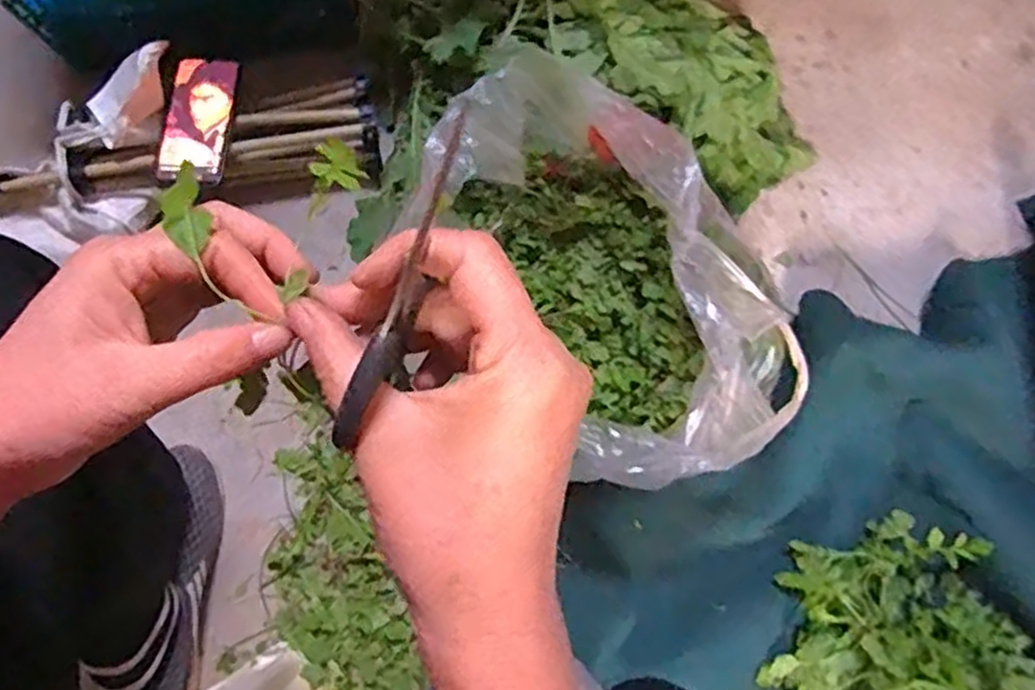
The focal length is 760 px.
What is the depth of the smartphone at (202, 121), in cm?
87.8
